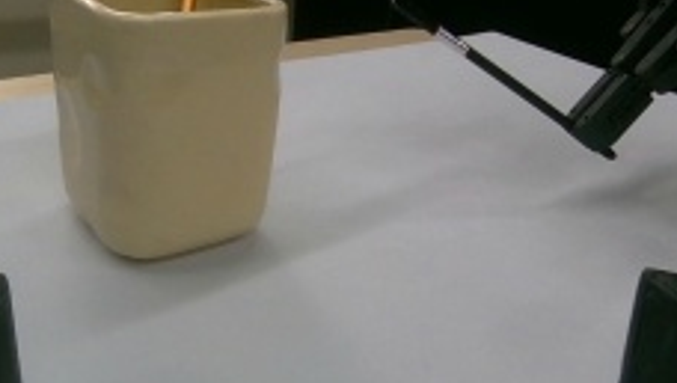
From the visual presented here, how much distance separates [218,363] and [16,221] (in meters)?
0.136

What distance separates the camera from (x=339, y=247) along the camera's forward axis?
0.320 m

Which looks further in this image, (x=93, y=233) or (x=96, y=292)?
(x=93, y=233)

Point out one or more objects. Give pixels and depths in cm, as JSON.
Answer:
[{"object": "cup", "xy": [167, 108], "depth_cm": 24.6}]

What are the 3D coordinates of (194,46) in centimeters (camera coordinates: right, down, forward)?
(-5.4, -5.4, 24.3)

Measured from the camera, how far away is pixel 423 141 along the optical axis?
0.454 metres

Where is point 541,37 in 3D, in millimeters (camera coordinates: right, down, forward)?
(386, -294, 1338)

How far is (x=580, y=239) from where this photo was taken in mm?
365

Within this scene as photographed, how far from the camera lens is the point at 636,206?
41.0cm

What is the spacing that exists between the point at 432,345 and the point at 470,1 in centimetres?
128.4

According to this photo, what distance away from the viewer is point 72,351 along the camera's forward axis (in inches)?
8.92

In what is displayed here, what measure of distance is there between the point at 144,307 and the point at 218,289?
0.110 feet

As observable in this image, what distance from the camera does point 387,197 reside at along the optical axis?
1.227 ft

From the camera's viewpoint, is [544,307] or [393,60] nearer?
[544,307]

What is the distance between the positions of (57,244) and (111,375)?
0.090 m

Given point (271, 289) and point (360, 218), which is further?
point (360, 218)

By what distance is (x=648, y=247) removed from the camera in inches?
14.45

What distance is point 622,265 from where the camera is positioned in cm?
34.6
